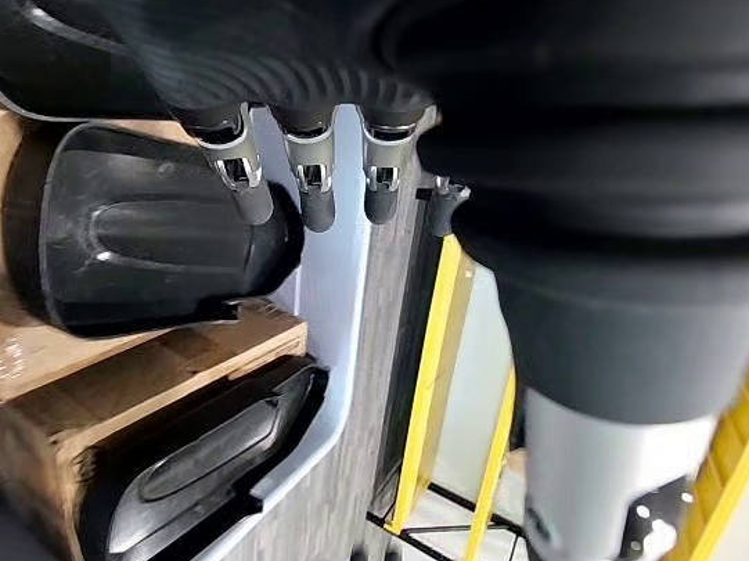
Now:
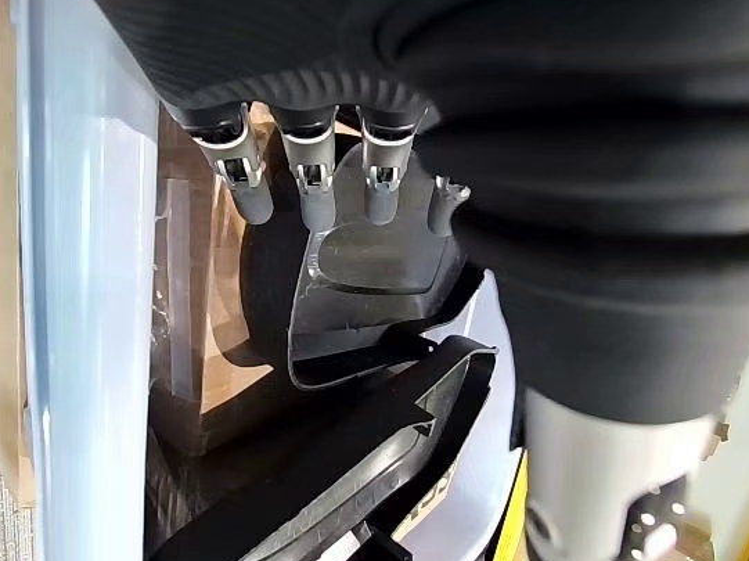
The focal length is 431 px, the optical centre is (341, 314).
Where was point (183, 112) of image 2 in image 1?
on the gripper
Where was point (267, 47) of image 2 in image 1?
on the gripper
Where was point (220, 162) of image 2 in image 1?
on the gripper
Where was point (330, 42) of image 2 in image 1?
on the gripper
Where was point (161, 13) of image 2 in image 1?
on the gripper
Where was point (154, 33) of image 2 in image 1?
on the gripper
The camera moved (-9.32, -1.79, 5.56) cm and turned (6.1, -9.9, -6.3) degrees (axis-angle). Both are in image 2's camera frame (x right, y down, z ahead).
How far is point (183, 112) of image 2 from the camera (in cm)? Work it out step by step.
Same point in image 1: it moves with the camera, so can't triangulate
Depth by eye ≈ 10.8 cm
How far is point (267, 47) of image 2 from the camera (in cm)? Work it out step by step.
Same point in image 1: it moves with the camera, so can't triangulate
Depth by eye ≈ 7.2 cm
